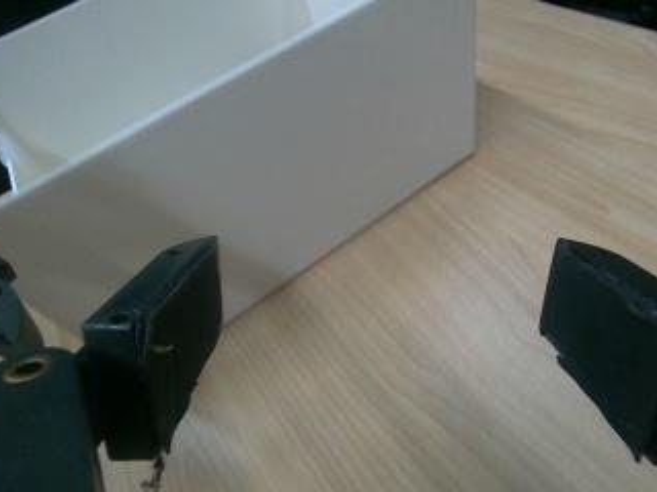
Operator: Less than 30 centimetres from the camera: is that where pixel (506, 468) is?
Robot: yes
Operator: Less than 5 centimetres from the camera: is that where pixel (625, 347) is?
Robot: no
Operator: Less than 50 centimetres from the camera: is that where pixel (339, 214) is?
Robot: yes
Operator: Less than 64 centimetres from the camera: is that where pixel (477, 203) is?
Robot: yes
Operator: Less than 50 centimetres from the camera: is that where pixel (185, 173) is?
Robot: yes
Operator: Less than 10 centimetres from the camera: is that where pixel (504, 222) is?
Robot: no
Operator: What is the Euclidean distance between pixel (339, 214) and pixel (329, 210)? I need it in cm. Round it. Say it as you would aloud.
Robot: one centimetre
